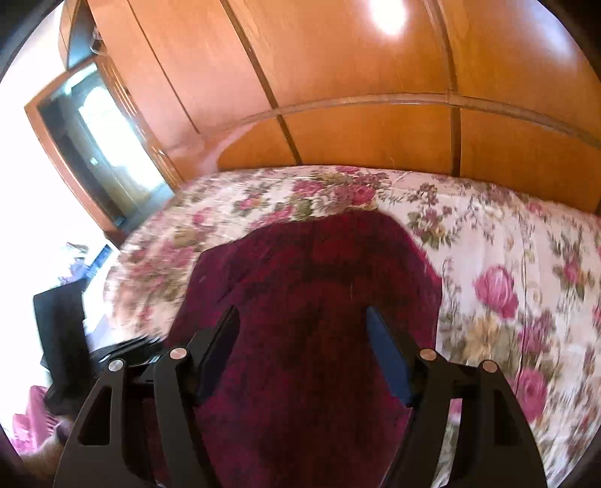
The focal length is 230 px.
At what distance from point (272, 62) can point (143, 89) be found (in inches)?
25.58

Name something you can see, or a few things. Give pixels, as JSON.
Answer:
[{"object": "garment", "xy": [301, 285]}, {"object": "mirror", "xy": [98, 150]}]

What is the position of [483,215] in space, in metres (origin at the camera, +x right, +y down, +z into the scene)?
(0.247, -0.047, 0.235)

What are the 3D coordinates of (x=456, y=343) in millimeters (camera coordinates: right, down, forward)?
(146, 87, 166)

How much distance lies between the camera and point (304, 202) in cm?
38.6

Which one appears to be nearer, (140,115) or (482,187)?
(482,187)

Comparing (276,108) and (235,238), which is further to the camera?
(276,108)

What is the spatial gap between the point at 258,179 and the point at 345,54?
33.3cm

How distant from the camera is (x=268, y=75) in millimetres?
392

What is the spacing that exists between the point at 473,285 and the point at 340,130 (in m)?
0.387

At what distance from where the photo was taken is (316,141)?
486 mm

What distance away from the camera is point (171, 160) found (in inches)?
33.72

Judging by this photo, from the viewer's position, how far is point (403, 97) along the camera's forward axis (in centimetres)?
30.4

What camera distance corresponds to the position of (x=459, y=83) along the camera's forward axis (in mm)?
221

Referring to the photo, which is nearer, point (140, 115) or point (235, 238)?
point (235, 238)

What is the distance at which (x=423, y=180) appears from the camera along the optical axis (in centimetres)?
32.7

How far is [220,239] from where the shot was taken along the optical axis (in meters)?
0.404

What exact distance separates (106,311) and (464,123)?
83.0cm
